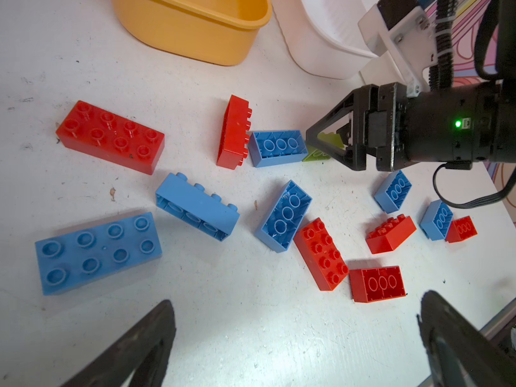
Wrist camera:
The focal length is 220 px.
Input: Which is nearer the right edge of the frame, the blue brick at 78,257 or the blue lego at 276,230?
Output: the blue lego
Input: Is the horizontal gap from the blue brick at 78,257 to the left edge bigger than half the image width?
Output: no
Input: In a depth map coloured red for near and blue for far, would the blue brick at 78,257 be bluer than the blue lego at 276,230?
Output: no
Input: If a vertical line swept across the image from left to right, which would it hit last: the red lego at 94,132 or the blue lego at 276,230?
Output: the blue lego
